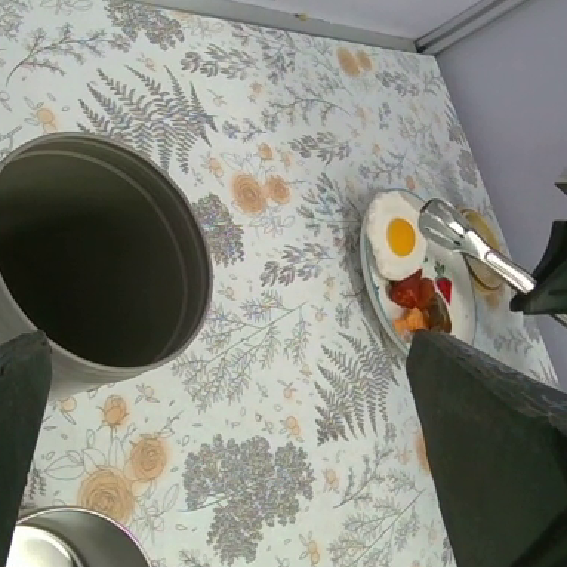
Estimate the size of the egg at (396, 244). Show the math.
Real size: about 9.2 cm
Opposite edges: (386, 192), (403, 279)
Apparent size = sqrt((403 - 386)^2 + (279 - 192)^2) = 89 px
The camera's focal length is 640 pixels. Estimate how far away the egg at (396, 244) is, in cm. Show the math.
Distance from the camera = focal length * real size / apparent size = 640 * 9.2 / 89 = 66.2 cm
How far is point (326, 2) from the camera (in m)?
0.739
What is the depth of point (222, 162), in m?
0.558
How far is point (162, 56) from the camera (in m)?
0.547
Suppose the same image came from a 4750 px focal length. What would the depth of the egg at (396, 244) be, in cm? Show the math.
Distance from the camera = focal length * real size / apparent size = 4750 * 9.2 / 89 = 491.0 cm
